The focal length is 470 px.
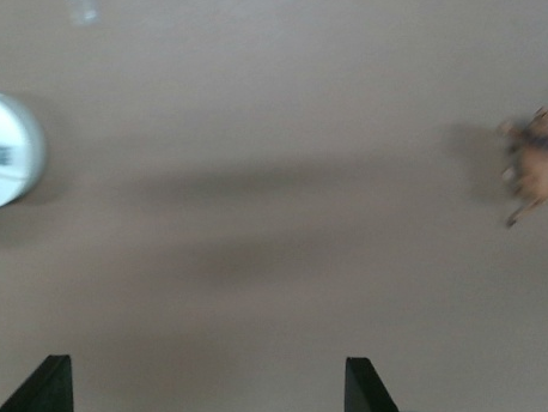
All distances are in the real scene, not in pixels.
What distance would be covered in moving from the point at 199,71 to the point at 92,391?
384mm

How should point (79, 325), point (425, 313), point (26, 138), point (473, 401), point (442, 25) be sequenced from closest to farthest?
point (26, 138) → point (442, 25) → point (79, 325) → point (425, 313) → point (473, 401)

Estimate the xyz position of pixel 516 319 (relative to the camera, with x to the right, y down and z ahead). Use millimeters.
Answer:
(275, 129, 552)

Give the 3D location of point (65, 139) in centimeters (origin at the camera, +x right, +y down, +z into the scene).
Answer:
(-21.2, -6.8, 45.4)

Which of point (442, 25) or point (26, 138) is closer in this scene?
point (26, 138)

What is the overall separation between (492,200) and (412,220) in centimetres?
8.8

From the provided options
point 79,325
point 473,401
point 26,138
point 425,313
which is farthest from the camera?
point 473,401

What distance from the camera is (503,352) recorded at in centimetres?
56.2

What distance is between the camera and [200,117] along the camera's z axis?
46.1 cm

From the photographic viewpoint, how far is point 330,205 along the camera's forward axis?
19.58 inches

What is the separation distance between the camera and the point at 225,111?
462 mm

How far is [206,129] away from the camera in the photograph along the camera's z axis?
0.465 metres

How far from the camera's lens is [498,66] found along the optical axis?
0.476 meters

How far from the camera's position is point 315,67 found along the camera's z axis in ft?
1.505

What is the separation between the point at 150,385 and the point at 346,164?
1.104ft

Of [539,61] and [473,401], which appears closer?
[539,61]

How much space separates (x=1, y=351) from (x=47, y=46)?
1.125ft

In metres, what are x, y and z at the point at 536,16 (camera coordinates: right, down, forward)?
(0.257, -0.186, 0.466)

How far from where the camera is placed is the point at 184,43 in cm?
44.1

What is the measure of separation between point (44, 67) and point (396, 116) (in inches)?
13.97

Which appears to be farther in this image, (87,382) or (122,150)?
(87,382)

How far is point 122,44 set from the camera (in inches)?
17.15
